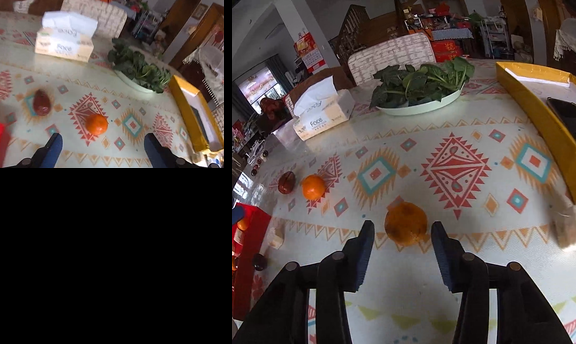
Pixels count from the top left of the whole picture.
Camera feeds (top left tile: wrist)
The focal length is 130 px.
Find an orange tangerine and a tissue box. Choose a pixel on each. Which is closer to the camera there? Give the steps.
Orange tangerine: at (96, 123), depth ≈ 19.3 cm
Tissue box: at (65, 43), depth ≈ 26.7 cm
Compare the depths: 19.3 < 26.7
Closer to the camera: orange tangerine
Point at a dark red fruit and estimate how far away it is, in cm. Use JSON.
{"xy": [41, 102], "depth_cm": 17.4}
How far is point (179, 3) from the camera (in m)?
2.42
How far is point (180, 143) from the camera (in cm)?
28.4
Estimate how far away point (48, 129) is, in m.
0.18
